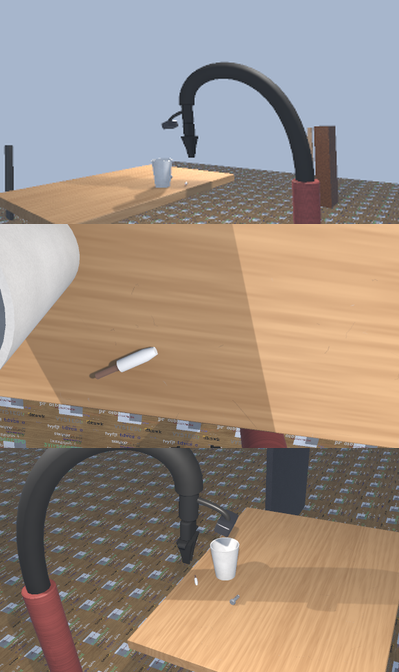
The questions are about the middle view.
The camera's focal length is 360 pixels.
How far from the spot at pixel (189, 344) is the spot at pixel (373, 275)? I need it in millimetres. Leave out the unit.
113

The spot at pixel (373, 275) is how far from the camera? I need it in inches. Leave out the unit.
8.1

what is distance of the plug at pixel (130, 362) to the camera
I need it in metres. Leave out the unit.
0.224

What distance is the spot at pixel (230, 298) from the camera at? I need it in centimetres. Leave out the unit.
21.4

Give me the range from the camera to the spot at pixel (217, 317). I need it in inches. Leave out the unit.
8.6

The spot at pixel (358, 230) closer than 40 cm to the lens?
yes

